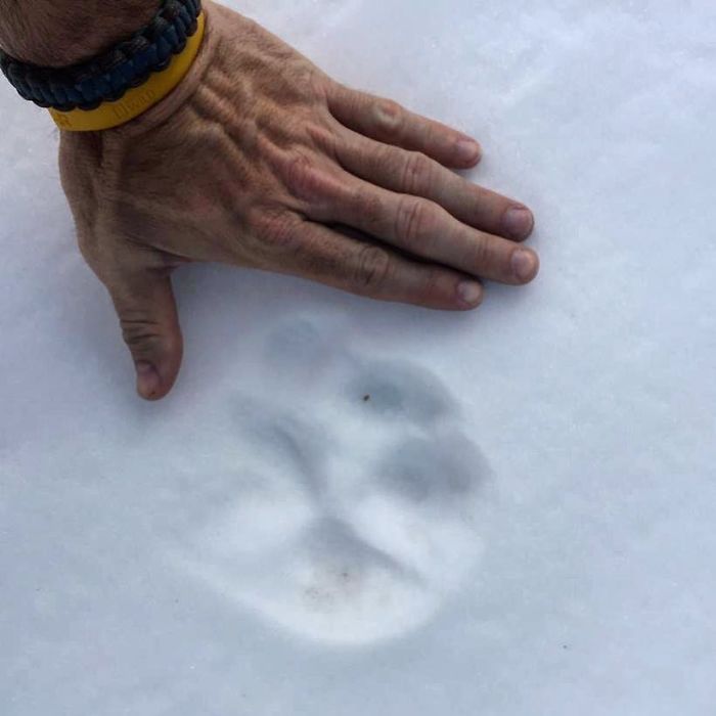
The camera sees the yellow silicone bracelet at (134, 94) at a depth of 23.4 in.
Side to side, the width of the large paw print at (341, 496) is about 4.8 in.
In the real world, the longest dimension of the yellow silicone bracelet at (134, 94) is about 2.8 in.
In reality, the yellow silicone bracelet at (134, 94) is 0.4 in wide.
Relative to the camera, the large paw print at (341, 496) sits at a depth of 24.5 in.
